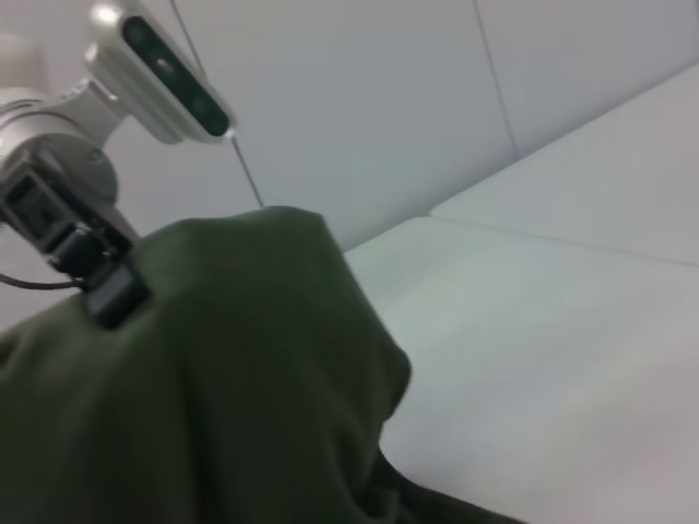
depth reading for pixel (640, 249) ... 0.59 m
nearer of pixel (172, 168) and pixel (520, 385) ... pixel (520, 385)
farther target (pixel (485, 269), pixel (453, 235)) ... pixel (453, 235)
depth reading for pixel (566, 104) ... 1.01 m
